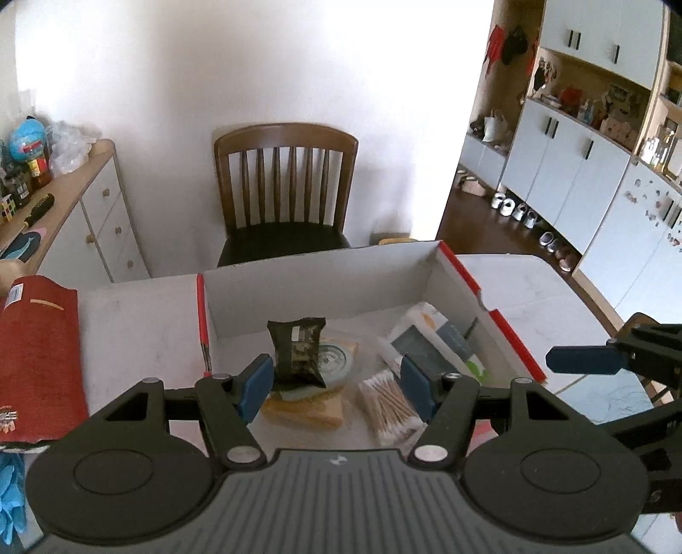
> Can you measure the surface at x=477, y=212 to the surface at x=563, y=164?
32.4 inches
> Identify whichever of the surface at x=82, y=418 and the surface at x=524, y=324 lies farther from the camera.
The surface at x=524, y=324
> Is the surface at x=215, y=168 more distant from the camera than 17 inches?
Yes
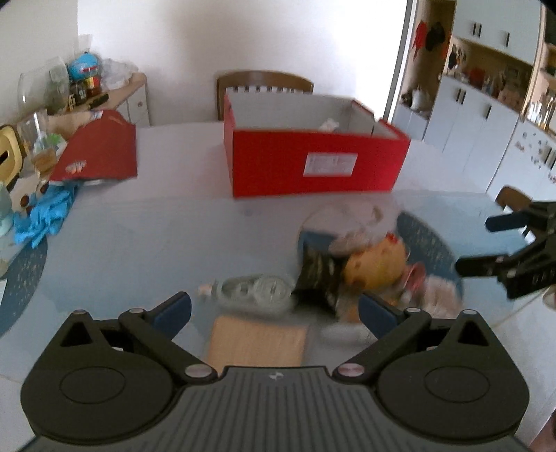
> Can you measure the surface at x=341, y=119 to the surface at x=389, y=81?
39.8 inches
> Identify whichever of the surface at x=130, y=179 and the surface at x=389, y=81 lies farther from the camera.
The surface at x=389, y=81
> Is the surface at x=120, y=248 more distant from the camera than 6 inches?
Yes
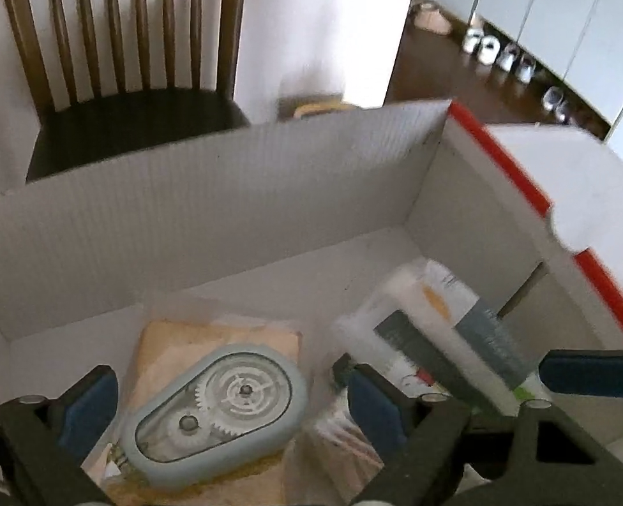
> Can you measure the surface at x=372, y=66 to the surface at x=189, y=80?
21.7 inches
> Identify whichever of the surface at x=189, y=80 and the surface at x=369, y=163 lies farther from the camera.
The surface at x=189, y=80
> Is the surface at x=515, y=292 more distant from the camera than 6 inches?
Yes
